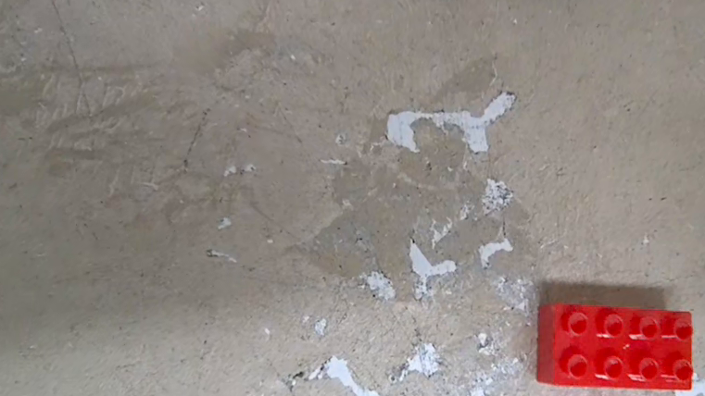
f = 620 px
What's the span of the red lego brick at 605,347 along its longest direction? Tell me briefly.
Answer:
The estimated length of the red lego brick at 605,347 is 3 in.
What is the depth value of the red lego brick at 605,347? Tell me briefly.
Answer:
Measured from the camera, the red lego brick at 605,347 is 10 in away.
